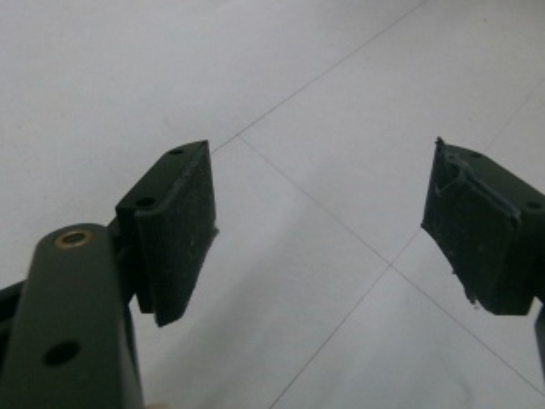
### The point at (244, 232) closer than 10 in to the lens?
Yes.

### Which is nearer to us in this shot, the point at (120, 149) or the point at (174, 333)? Tell me briefly.
the point at (174, 333)

### which is nearer, the point at (452, 21) or the point at (111, 370)
Tell me briefly.
Going with the point at (111, 370).

### How far is the point at (321, 334) from the point at (174, 333)? Answer in a sentence.
I'd say 2.1 in.

### Tell me the distance between the camera and the point at (87, 172). Answer in a sentence.
It's roughly 6.5 in from the lens.

